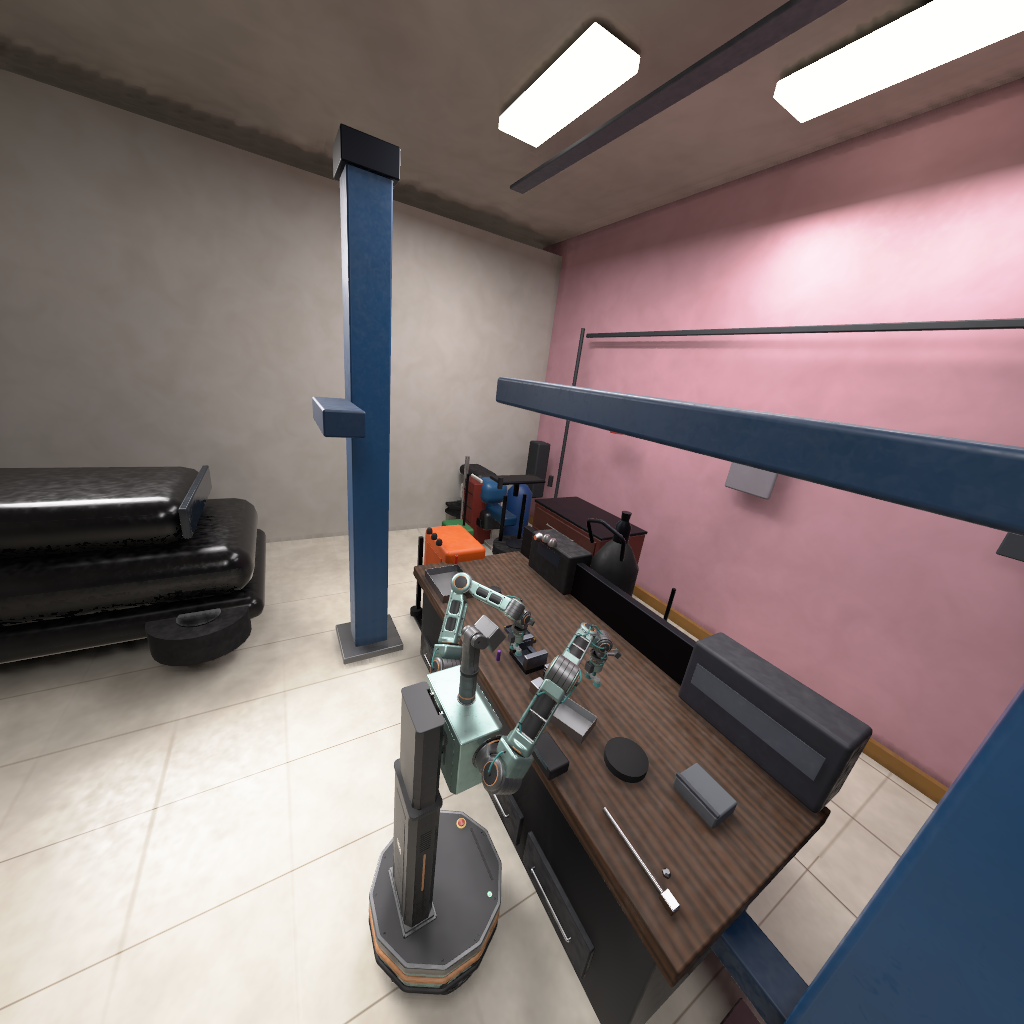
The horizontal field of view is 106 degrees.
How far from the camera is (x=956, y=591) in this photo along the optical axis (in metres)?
2.469

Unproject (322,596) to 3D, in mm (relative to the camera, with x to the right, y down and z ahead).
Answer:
(-1928, 860, 3921)

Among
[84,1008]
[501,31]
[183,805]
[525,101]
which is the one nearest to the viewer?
[84,1008]

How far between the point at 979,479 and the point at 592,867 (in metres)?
1.662

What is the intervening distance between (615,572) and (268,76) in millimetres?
4453

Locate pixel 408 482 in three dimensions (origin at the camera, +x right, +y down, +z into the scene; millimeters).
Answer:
(-1477, -421, 5498)

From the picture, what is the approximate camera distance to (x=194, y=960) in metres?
1.537

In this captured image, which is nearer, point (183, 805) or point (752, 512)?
point (183, 805)

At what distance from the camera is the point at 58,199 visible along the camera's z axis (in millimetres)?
3160

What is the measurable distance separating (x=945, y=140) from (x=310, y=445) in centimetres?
582.9

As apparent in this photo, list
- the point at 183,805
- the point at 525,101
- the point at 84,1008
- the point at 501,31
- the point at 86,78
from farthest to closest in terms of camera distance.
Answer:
the point at 86,78, the point at 525,101, the point at 501,31, the point at 183,805, the point at 84,1008

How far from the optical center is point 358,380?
2.531 meters

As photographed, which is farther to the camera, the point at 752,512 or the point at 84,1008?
the point at 752,512

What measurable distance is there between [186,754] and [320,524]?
3.138 meters

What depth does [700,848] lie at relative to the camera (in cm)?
135.1

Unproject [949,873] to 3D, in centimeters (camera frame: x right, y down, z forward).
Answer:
(86.0, 71.1, 75.8)

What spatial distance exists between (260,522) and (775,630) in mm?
5652

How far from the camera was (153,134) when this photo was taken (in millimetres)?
3288

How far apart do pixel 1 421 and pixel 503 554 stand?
4.605 metres

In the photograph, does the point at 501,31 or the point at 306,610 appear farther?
the point at 306,610

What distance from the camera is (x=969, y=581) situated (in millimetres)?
2419

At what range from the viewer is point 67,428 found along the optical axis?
3634 millimetres

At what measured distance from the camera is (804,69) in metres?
2.200
